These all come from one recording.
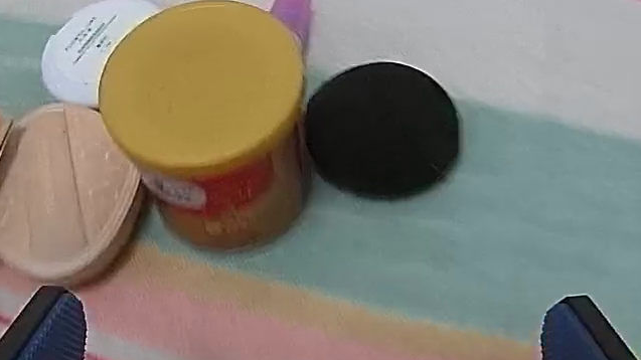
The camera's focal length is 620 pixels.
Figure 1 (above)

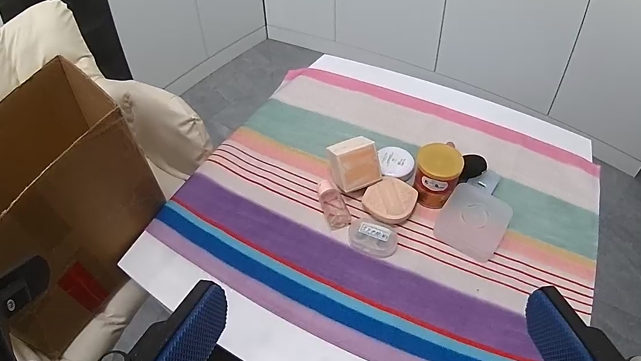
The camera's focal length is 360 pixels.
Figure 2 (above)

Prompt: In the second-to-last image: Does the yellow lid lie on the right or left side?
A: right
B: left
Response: B: left

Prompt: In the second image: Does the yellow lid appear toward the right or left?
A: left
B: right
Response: B: right

